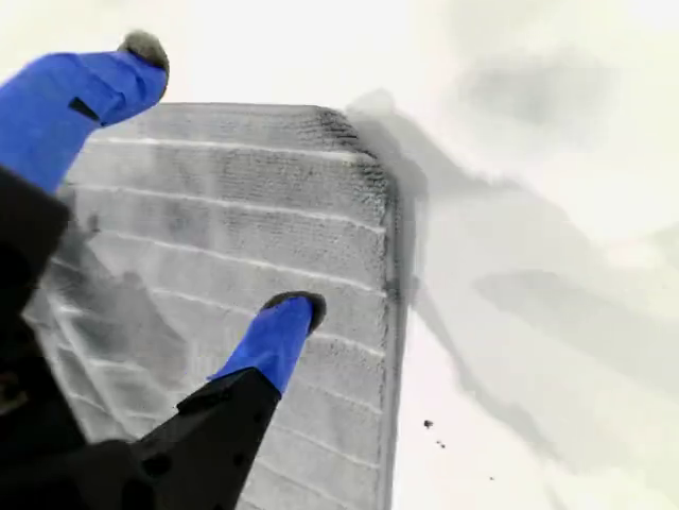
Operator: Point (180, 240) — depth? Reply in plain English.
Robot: Point (180, 240) sits 24 centimeters from the camera.
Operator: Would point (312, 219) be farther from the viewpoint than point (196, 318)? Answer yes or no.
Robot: no
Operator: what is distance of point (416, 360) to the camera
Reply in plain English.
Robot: The image puts point (416, 360) at a depth of 18 centimeters.
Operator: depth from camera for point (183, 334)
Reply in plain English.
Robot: The camera's distance to point (183, 334) comes out to 25 centimeters.
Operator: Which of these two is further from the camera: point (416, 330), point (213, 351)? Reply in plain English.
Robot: In this photo, of point (416, 330) and point (213, 351), the more distant one is point (213, 351).
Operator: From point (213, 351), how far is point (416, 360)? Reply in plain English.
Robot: The distance of point (213, 351) from point (416, 360) is about 11 centimeters.
